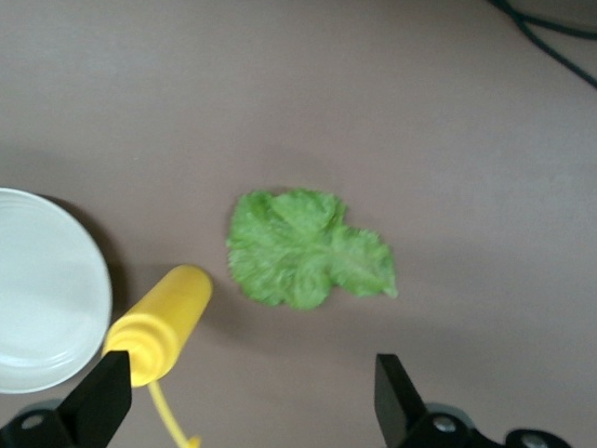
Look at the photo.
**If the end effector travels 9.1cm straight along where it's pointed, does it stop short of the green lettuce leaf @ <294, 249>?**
yes

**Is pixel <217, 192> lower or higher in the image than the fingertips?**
higher

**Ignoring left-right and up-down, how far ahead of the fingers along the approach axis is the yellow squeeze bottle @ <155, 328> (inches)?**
4.2

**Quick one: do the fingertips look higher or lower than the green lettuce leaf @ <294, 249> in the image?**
lower

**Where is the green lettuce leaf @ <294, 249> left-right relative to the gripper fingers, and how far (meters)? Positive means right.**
+0.023

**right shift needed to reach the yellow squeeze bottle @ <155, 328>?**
no

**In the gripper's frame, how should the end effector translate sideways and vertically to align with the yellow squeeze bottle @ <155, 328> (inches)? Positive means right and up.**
(-2.8, -1.1)

